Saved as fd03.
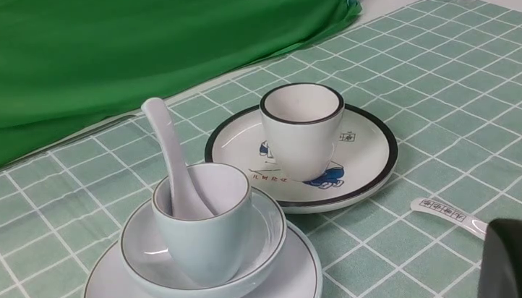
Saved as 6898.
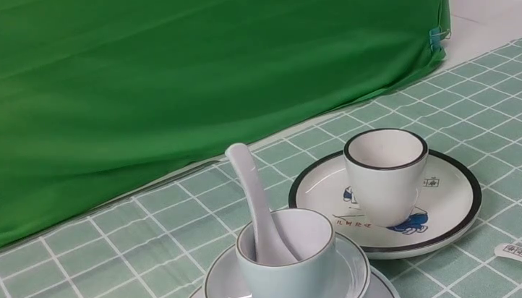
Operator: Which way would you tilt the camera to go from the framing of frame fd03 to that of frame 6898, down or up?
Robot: Up.
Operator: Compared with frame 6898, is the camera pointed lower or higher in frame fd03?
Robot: Lower.
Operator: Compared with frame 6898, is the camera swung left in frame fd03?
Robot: No.
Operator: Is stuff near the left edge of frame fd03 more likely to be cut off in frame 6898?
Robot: No.
